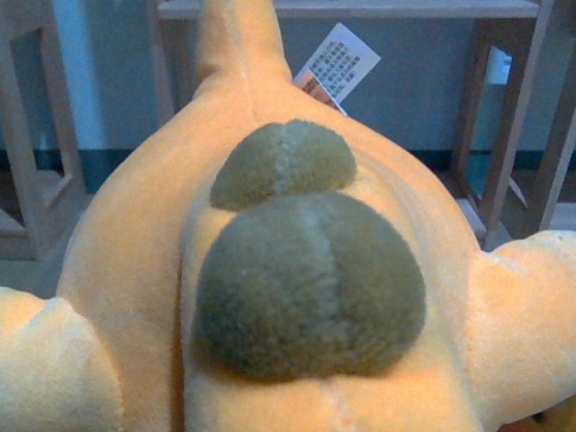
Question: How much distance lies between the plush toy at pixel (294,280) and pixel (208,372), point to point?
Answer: Close to 1.8 cm.

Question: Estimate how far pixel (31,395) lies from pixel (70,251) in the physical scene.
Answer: About 3.7 cm, straight-line.

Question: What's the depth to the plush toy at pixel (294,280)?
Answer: I'd say 6.1 cm.

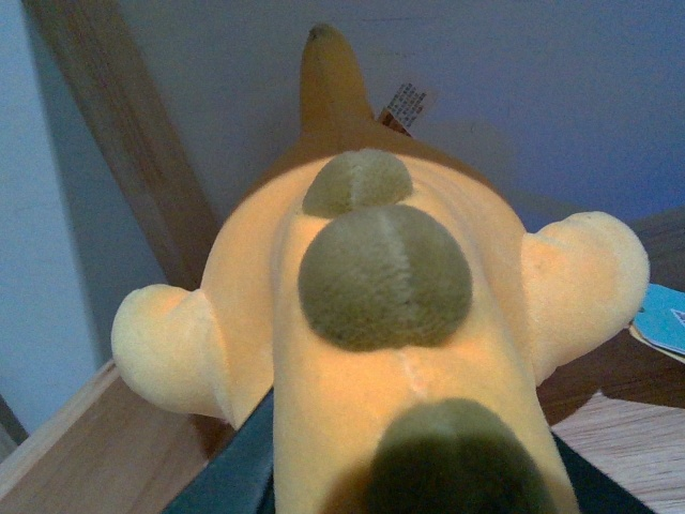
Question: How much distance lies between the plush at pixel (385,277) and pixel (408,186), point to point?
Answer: Close to 2.8 cm.

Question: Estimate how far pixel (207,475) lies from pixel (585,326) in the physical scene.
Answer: About 10.3 cm, straight-line.

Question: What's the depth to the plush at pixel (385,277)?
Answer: I'd say 5.8 cm.

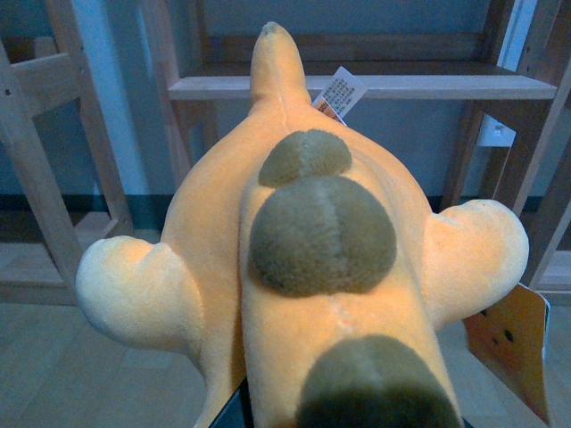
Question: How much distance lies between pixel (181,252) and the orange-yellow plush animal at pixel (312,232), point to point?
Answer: Close to 8.0 cm.

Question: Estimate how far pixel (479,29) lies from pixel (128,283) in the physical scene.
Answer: About 95.7 cm, straight-line.

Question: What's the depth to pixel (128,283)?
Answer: I'd say 12.7 cm.

